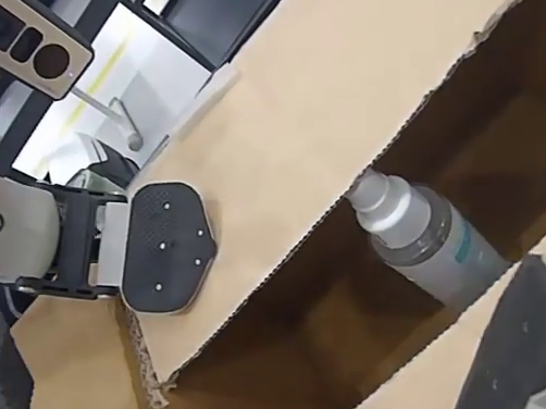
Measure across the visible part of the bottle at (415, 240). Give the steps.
Physical size ≈ 3.8 cm
Opposite edges: (389, 267), (452, 204)
Size in pixels = √((452 - 389)² + (267 - 204)²) = 89 px
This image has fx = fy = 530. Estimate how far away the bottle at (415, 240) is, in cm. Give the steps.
Distance from the camera = focal length × physical size / size in pixels = 530 × 3.8 / 89 = 22.6 cm
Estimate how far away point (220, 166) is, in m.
0.247
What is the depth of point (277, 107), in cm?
23.2
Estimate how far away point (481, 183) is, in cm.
31.5
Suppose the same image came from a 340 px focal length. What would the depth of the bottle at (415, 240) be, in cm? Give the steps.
Distance from the camera = focal length × physical size / size in pixels = 340 × 3.8 / 89 = 14.5 cm
